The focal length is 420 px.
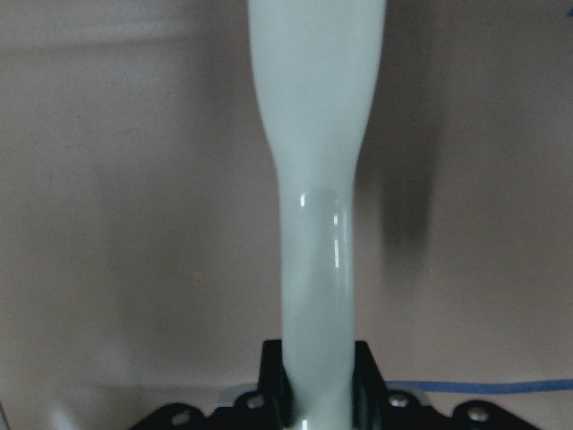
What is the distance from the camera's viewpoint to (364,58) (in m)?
0.138

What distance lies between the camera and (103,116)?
0.774ft

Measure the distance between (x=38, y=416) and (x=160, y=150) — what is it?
0.248 meters

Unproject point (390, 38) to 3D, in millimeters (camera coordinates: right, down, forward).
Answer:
(53, -92, 215)

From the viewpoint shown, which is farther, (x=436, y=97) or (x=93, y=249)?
(x=93, y=249)

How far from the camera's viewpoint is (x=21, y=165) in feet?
0.817

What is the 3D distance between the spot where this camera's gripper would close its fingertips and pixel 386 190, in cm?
12.1

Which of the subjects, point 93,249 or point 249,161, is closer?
point 249,161

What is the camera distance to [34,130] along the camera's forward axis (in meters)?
0.241

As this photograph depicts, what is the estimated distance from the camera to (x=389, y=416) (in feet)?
0.350

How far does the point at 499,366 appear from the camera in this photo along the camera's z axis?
0.291 m

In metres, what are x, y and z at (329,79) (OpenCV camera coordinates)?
(0.013, -0.045, 0.136)

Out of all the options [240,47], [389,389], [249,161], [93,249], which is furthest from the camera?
[93,249]

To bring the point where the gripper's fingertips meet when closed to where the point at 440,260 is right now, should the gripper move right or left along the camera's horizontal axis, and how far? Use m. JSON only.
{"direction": "right", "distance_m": 0.083}

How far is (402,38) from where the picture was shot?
21.5cm

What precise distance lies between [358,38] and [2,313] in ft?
0.988

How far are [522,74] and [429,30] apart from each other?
56mm

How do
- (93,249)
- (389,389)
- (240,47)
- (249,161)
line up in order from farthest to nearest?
1. (93,249)
2. (249,161)
3. (240,47)
4. (389,389)

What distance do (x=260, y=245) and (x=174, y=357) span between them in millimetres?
113

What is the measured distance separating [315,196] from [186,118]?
0.406ft

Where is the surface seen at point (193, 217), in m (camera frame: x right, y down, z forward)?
(-0.059, 0.000, 0.257)

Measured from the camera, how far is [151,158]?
244 millimetres

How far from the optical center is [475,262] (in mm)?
261

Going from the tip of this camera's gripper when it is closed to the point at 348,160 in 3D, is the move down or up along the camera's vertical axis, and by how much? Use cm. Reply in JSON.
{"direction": "up", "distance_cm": 7.7}

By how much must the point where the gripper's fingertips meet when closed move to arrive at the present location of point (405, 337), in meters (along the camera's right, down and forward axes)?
(0.067, 0.025, 0.125)

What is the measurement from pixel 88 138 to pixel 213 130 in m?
0.074

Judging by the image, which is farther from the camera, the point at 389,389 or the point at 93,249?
the point at 93,249
